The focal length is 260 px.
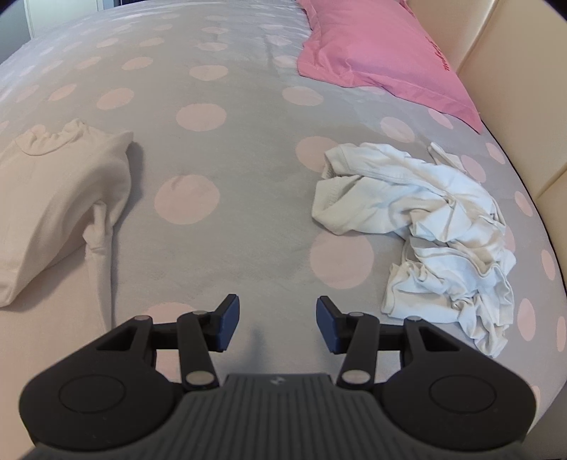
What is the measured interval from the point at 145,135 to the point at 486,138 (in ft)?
2.513

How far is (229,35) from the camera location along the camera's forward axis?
21.12 inches

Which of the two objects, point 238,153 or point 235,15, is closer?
point 238,153

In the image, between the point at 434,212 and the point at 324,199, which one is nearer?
the point at 434,212

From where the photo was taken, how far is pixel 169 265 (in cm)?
23.8

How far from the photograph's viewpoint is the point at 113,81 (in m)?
0.382

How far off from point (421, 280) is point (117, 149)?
1.122 feet

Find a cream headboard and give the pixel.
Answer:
(514,88)

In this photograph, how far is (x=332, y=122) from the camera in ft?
1.278

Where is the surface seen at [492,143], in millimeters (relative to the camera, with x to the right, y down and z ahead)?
(565, -252, 500)

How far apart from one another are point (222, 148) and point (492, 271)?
0.350 m

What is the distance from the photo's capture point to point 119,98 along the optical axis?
355 mm

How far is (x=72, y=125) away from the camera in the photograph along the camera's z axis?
0.297 meters

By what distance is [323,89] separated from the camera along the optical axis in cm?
44.0

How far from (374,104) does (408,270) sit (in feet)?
1.153

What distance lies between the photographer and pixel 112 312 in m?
0.204

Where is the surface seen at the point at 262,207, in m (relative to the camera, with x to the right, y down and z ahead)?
(-0.019, -0.033, 0.287)

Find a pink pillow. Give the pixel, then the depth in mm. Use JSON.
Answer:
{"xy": [376, 53], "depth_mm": 448}

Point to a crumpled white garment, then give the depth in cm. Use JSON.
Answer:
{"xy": [422, 226], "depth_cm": 24.2}

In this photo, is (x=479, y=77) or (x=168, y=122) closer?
(x=168, y=122)
